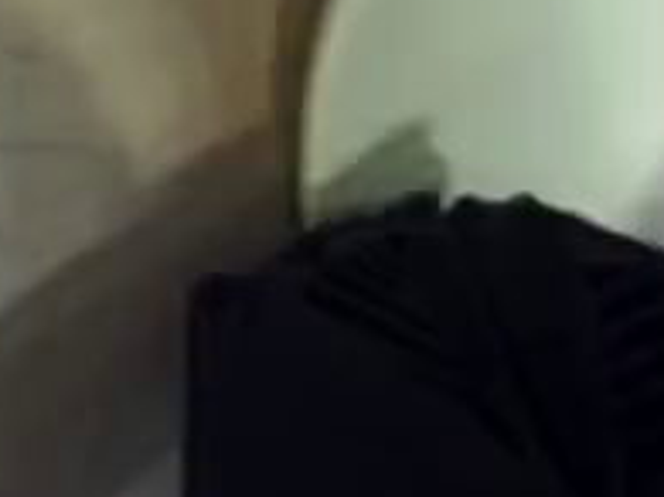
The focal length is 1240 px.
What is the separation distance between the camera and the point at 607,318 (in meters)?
0.17

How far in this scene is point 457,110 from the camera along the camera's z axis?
0.20m

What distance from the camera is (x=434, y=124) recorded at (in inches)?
7.58

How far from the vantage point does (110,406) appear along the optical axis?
0.17 metres

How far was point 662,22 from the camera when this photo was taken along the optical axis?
211 mm

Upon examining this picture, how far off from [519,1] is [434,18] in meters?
0.02

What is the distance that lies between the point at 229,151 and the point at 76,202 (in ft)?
0.10

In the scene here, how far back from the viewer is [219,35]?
0.544 feet

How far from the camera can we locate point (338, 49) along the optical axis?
17.6 centimetres

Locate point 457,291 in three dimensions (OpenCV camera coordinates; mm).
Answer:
(16, 5, 169)

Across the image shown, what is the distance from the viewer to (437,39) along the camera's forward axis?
18.6cm

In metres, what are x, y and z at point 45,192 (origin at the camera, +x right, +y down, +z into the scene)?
(-0.034, -0.007, 0.146)

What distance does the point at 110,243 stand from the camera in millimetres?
159

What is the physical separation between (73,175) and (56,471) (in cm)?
4.1

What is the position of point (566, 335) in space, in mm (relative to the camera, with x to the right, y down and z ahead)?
(29, 10, 162)

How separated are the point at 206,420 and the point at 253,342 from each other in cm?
1.4

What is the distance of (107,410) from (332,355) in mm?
35
